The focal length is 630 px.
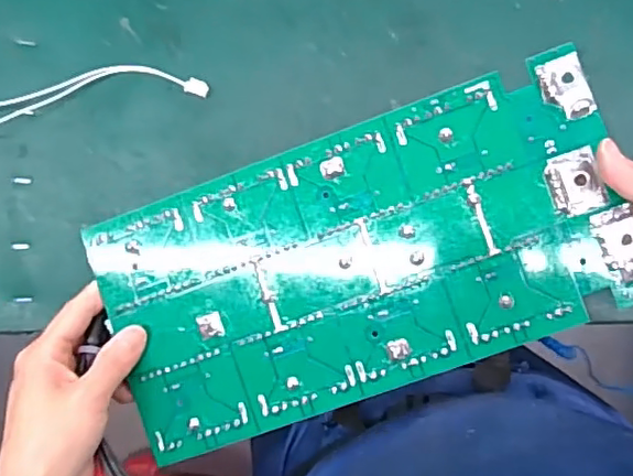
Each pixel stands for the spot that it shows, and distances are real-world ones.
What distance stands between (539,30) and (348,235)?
0.232 meters

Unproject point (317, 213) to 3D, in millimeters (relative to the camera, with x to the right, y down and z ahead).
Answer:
(2, -13, 348)

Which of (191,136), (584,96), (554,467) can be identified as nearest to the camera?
(554,467)

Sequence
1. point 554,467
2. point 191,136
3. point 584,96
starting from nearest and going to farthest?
point 554,467
point 584,96
point 191,136

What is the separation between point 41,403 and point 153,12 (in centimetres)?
26.9

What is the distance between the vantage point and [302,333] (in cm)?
34.7

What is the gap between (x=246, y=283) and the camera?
1.161 feet

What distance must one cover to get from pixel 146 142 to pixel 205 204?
121 mm

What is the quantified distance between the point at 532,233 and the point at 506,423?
10.0 cm

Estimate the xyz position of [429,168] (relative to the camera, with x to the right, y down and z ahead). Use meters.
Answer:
(0.062, -0.037, 0.337)

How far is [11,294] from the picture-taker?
468 mm

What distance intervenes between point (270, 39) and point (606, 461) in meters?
0.344

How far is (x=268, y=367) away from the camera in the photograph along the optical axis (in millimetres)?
349

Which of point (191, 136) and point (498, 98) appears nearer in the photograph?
point (498, 98)

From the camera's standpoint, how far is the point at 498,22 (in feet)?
1.472

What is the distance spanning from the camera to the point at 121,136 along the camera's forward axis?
459mm

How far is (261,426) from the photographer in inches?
13.65

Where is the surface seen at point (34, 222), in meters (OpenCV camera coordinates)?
(-0.194, -0.010, 0.467)

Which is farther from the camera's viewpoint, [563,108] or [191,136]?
[191,136]

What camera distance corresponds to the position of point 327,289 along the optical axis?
1.131 feet

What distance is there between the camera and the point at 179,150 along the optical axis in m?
0.458

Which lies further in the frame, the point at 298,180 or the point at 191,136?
the point at 191,136

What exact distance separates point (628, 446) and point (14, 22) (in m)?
0.457
